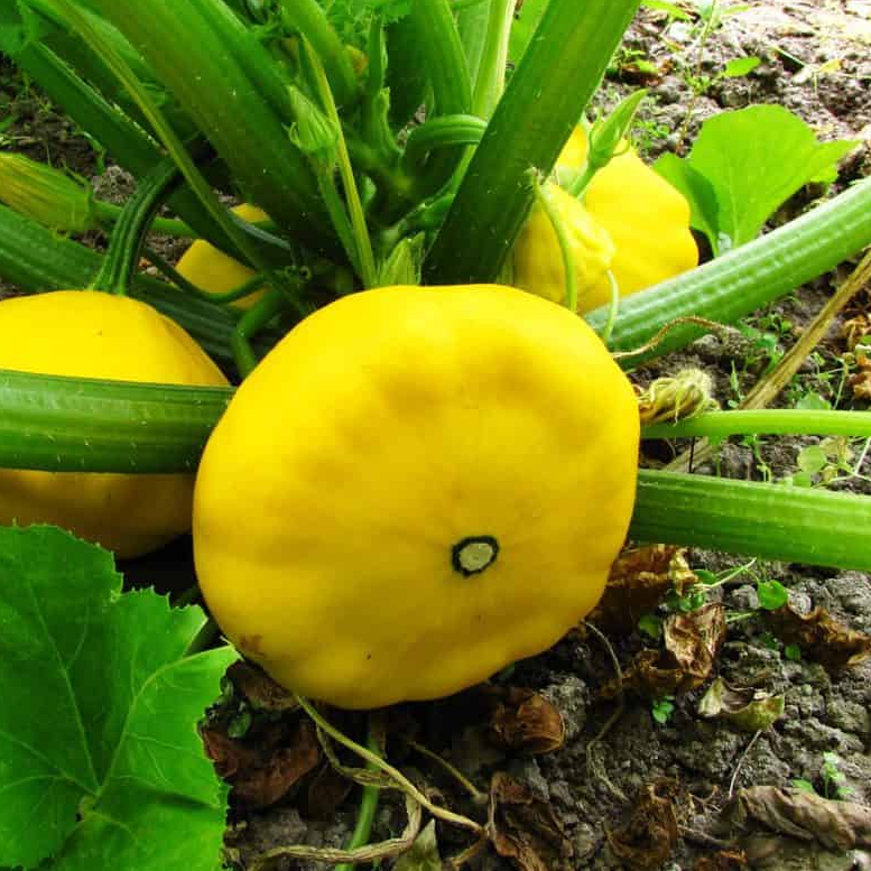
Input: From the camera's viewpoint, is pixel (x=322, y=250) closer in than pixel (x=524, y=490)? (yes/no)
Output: No
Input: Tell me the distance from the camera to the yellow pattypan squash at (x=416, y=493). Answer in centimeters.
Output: 58 cm
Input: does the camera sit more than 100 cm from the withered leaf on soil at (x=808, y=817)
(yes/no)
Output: No
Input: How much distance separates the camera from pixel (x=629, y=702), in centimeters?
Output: 68 cm
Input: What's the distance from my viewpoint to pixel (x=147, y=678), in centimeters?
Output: 53 cm
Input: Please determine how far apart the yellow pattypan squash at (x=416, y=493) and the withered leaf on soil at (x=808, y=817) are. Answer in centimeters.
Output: 21 cm
